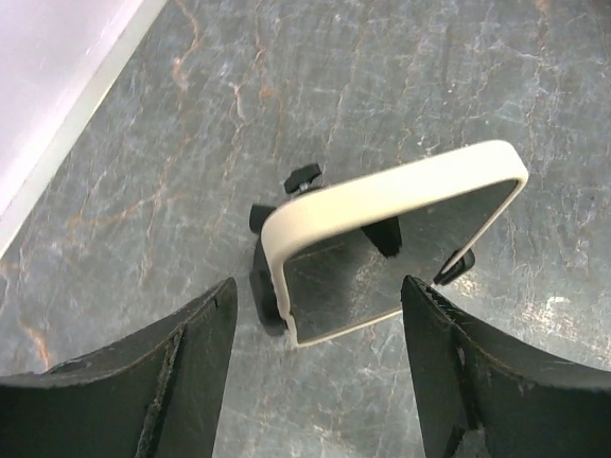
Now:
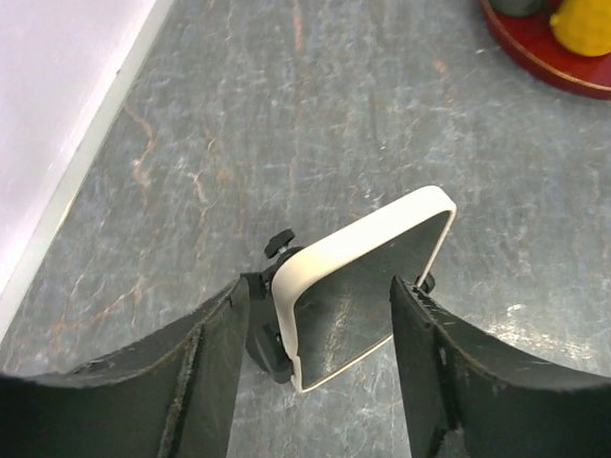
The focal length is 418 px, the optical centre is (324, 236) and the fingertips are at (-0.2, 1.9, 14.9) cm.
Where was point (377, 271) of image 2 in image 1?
[413, 228]
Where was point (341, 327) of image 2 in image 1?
[361, 280]
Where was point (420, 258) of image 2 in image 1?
[464, 224]
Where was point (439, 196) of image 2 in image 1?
[509, 156]
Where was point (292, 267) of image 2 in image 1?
[287, 218]
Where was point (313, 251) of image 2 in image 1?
[317, 204]
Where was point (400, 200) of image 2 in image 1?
[451, 155]
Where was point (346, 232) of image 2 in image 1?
[370, 185]
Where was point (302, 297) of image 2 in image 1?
[301, 252]
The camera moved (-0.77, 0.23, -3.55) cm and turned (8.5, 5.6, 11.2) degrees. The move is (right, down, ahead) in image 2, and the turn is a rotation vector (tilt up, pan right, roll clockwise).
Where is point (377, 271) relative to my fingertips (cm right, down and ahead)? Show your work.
Match in image 1: (413, 228)
Lens distortion: small
Without the rotation = (413, 228) rotated by (-8.5, -5.6, -11.2) degrees = (374, 277)
Disparity in y = 277 - 271 = 6 px, too small to triangulate
Depth by eye: about 15.7 cm
Right of the camera = (x - centre x) * depth / focal length = (377 - 324) * 15.7 / 418 = 2.0 cm
Down from the camera = (y - centre y) * depth / focal length = (271 - 236) * 15.7 / 418 = 1.3 cm
Offset = (right, down, depth) - fingertips = (2.0, 1.3, 15.7) - (-0.2, 1.9, 14.9) = (2.2, -0.6, 0.8) cm
Would the fingertips close on that exact spot? maybe
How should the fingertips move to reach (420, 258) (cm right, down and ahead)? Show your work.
Match in image 1: (464, 224)
Lens distortion: small
Without the rotation = (464, 224) rotated by (-8.5, -5.6, -11.2) degrees = (421, 263)
Disparity in y = 263 - 258 = 5 px, too small to triangulate
Depth by eye: about 17.6 cm
Right of the camera = (x - centre x) * depth / focal length = (420 - 324) * 17.6 / 418 = 4.0 cm
Down from the camera = (y - centre y) * depth / focal length = (258 - 236) * 17.6 / 418 = 0.9 cm
Offset = (right, down, depth) - fingertips = (4.0, 0.9, 17.6) - (-0.2, 1.9, 14.9) = (4.2, -1.0, 2.7) cm
Would the fingertips close on that exact spot? no
